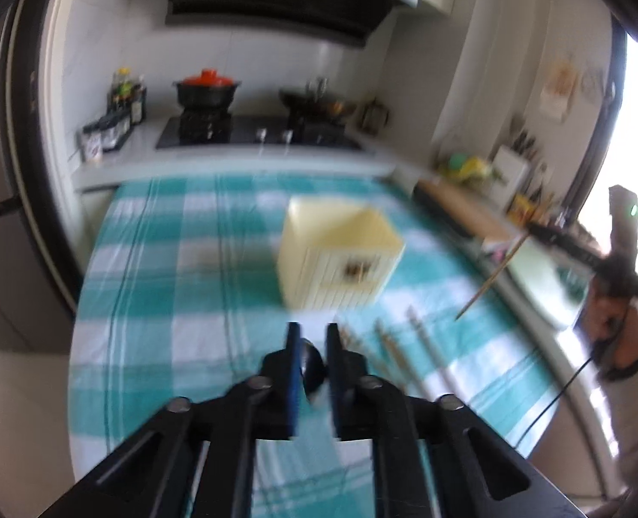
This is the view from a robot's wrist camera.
> Figure out whether the pale-yellow slatted square holder at 338,253 or pixel 467,216 is nearer the camera.
pale-yellow slatted square holder at 338,253
> Please determine whether pixel 322,313 is closer to the camera than pixel 422,119. (Y/N)
Y
> What's the spatial distance between the pale-yellow slatted square holder at 338,253 and pixel 387,369, in inches? Just the number.
7.2
> What's the z-distance of pixel 136,114 from the camera, in inches? Just the number.
29.2
> Work out how far pixel 366,386 is from the camera's viewpoint. Give it in inches. Just the number.
3.0
> What's the distance from my viewpoint to pixel 494,300, in inches? Just the number.
21.1
> From this vantage point, how far off is pixel 387,369, in inches? Just the number.
13.8
> Calculate the distance from pixel 322,313 to pixel 366,386. Give it in inches. Just the number.
13.0
